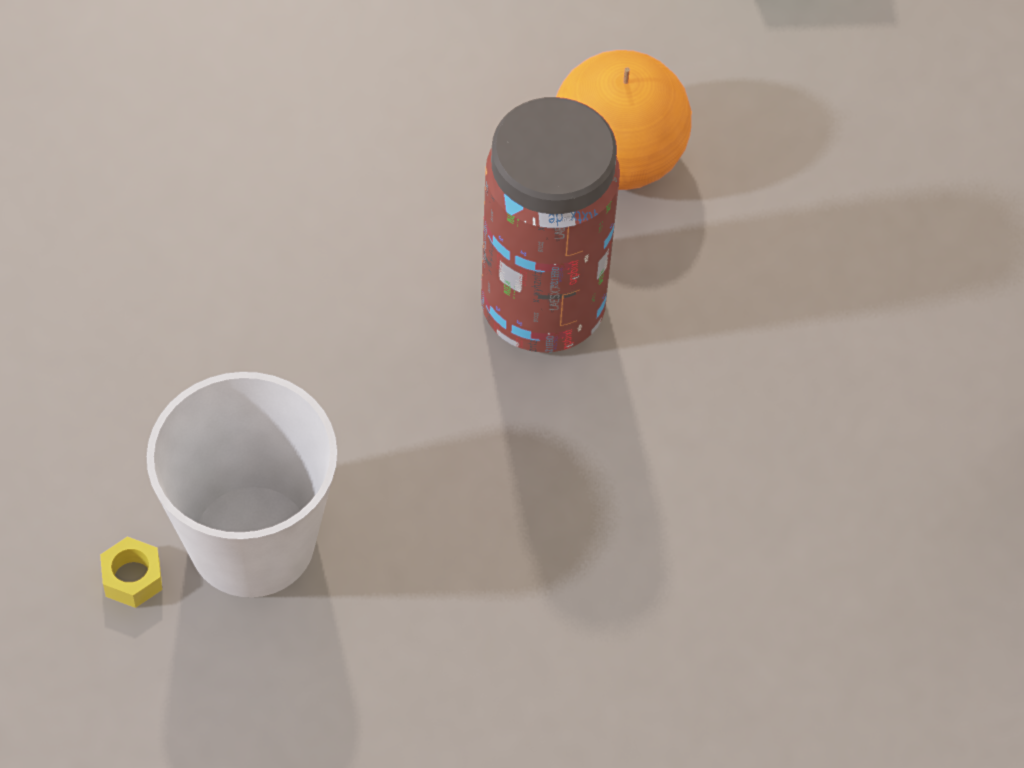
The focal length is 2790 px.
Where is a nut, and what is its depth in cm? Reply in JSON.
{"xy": [125, 556], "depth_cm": 126.1}
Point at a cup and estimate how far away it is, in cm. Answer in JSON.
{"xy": [244, 478], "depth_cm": 127.8}
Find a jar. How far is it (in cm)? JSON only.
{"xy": [548, 224], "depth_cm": 122.7}
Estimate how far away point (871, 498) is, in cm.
129.4
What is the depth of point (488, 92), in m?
1.40
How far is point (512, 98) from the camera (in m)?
1.40
